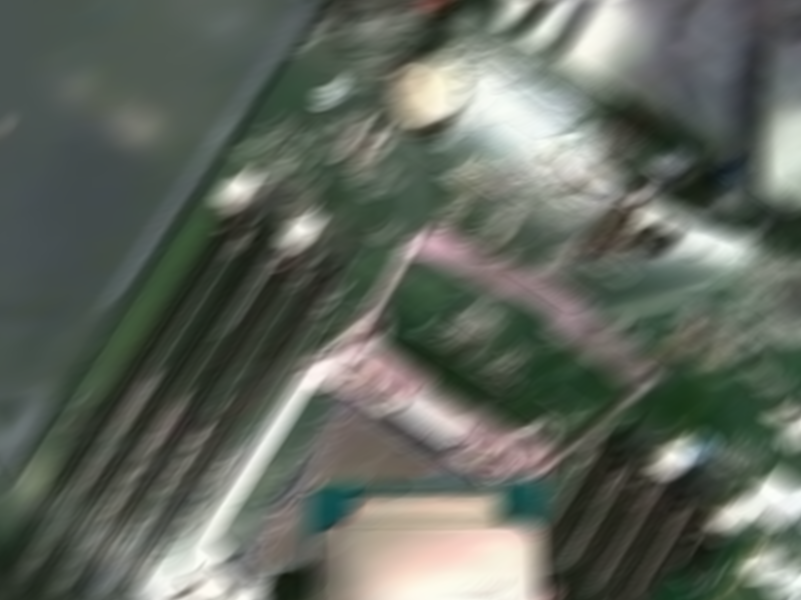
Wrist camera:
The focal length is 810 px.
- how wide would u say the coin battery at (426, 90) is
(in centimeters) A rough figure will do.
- about 2 centimetres
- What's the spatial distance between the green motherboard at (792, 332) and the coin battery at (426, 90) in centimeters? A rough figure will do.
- about 13 centimetres
